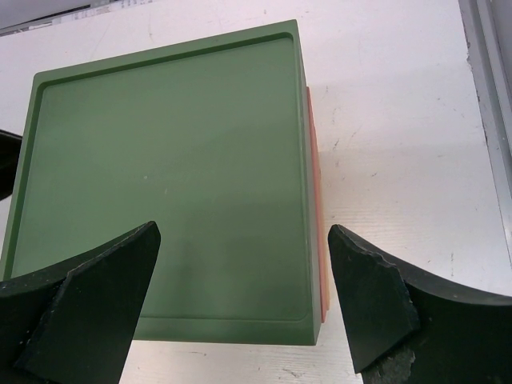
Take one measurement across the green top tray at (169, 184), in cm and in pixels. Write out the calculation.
Physical span ≈ 18.1 cm
Edge pixels: (145, 50), (169, 340)
Apparent span = √((169 − 145)² + (340 − 50)²) = 291 px
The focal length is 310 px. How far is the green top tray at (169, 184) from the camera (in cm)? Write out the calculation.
Depth = focal length × physical span ÷ apparent span = 310 × 18.1 ÷ 291 = 19.3 cm
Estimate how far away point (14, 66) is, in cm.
58.1
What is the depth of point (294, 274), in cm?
15.2
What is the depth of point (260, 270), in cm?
15.7
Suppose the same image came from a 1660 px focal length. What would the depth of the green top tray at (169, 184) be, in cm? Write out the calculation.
Depth = focal length × physical span ÷ apparent span = 1660 × 18.1 ÷ 291 = 103.3 cm
